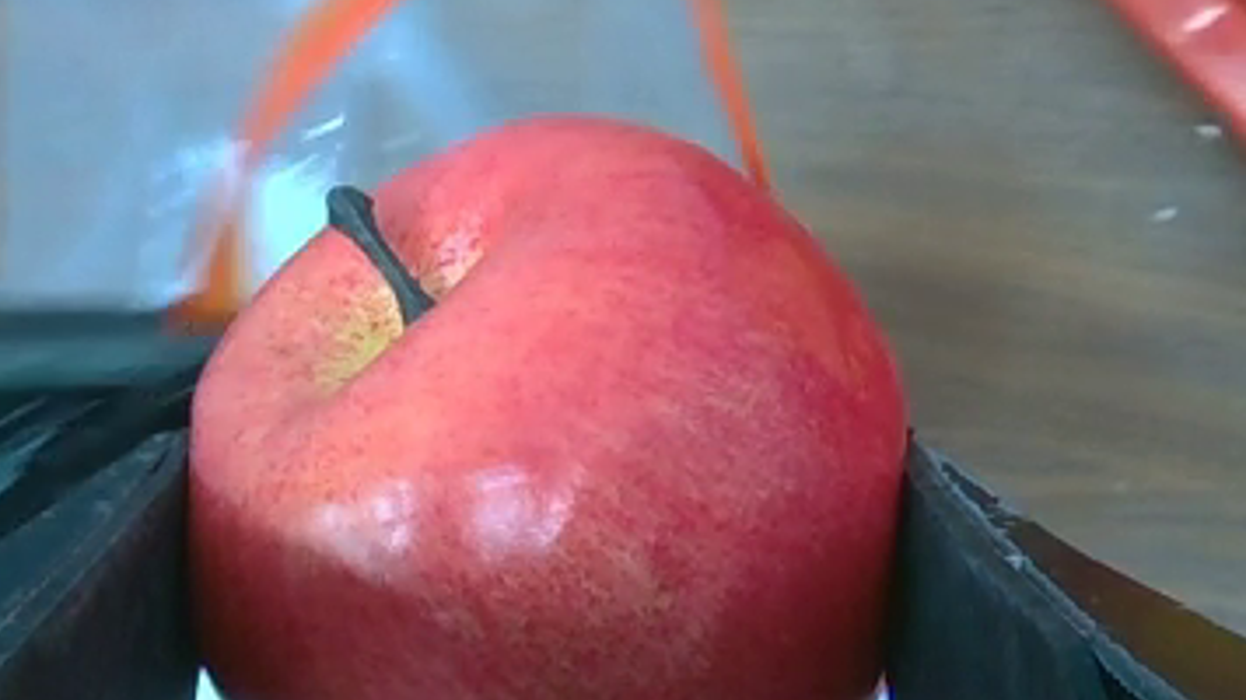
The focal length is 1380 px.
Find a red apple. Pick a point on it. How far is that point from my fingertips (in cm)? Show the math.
Where the fingertips would meet: at (547, 467), depth ≈ 14.9 cm
Red apple: at (544, 540), depth ≈ 11.4 cm
Forward = object depth - fingertip depth = 11.4 - 14.9 = -3.5 cm
Right of the fingertips ≈ 0.0 cm
Down from the fingertips ≈ 0.2 cm
Straight-line distance = √(forward² + right² + down²) = √((-3.5)² + 0.0² + 0.2²) = 3.5 cm
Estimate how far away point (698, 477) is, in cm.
11.6
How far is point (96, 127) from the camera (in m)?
0.44
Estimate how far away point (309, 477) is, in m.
0.12
